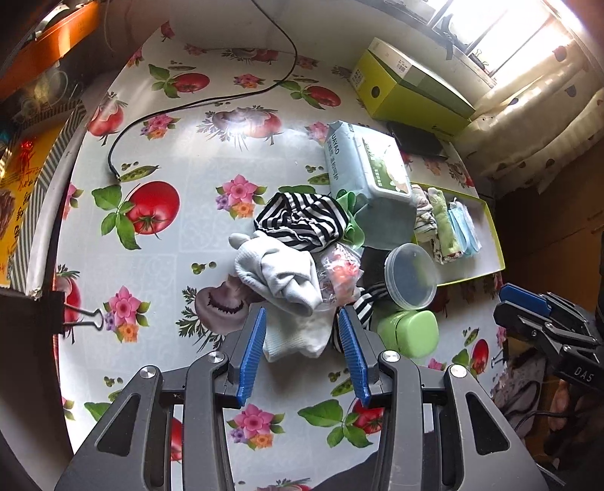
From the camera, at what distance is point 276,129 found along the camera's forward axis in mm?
302

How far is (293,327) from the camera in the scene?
0.640 feet

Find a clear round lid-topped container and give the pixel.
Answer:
(410,276)

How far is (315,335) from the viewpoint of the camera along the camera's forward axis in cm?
20.2

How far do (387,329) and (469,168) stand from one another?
60.6 cm

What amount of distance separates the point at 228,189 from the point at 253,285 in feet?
0.43

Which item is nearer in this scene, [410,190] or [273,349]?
[273,349]

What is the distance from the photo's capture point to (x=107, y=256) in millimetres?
189

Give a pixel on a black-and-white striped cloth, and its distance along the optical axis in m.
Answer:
(302, 219), 0.235 m

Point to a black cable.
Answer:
(212, 99)

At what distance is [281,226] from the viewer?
24.1cm

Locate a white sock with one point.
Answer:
(279, 276)

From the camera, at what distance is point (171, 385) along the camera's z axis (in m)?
0.07

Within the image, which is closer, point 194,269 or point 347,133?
point 194,269

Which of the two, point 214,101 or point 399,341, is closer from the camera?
point 399,341

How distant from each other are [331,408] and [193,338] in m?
0.17

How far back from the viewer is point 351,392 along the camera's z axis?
0.23 metres

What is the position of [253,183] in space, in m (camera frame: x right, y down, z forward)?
(-0.057, -0.083, 0.265)

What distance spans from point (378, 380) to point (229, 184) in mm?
251

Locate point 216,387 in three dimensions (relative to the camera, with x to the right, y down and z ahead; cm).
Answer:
(-2.9, 4.6, 6.7)

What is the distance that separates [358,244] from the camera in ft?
0.78
